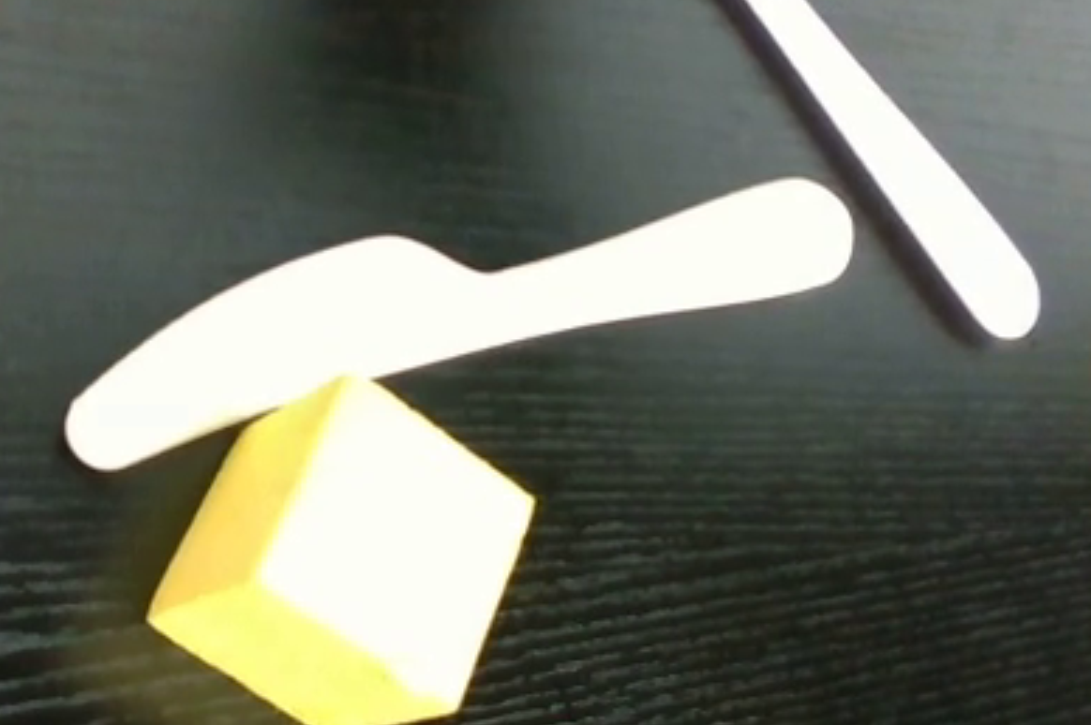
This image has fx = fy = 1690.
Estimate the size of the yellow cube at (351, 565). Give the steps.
Real size ≈ 4.9 cm
Endpoints: (277, 707), (426, 423)
Size in pixels = sqrt((426 - 277)^2 + (707 - 423)^2) = 321 px
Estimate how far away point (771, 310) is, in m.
0.343
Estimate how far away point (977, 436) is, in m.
0.368
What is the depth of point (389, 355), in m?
0.278
